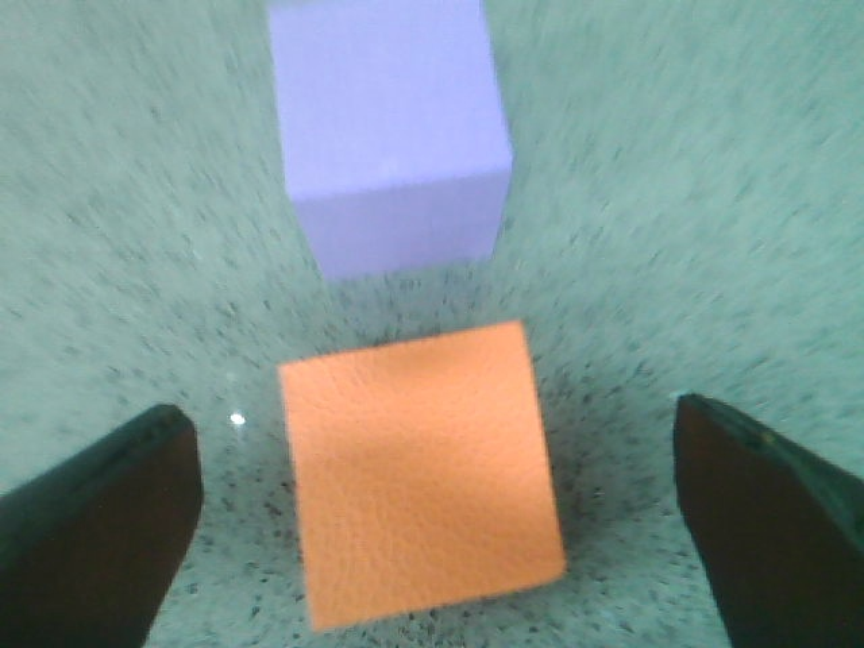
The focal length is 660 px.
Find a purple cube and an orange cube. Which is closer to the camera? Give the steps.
Purple cube: at (393, 128), depth ≈ 18.3 cm
Orange cube: at (420, 473), depth ≈ 15.2 cm
Compare the depths: 15.2 < 18.3
Closer to the camera: orange cube
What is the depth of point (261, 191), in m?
0.24
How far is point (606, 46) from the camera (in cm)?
26.5
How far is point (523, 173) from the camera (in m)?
0.25
